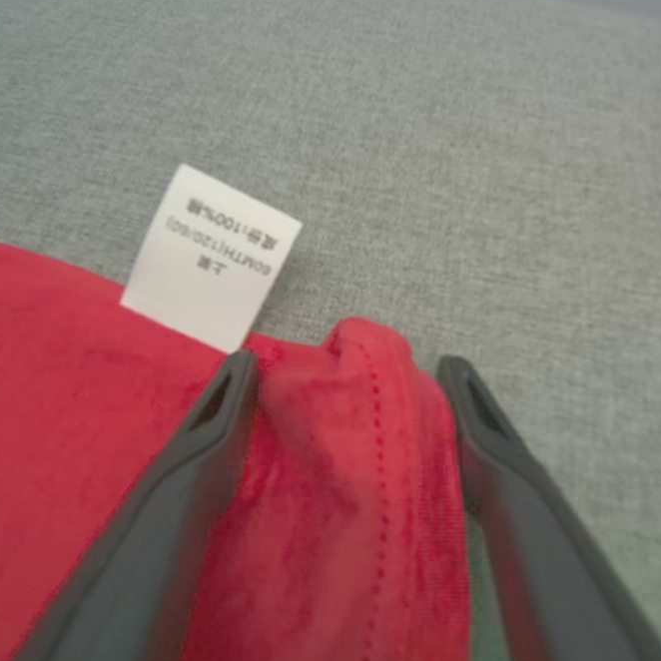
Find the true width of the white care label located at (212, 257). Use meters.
Roughly 0.027 meters
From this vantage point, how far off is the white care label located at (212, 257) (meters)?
Roughly 0.095 meters
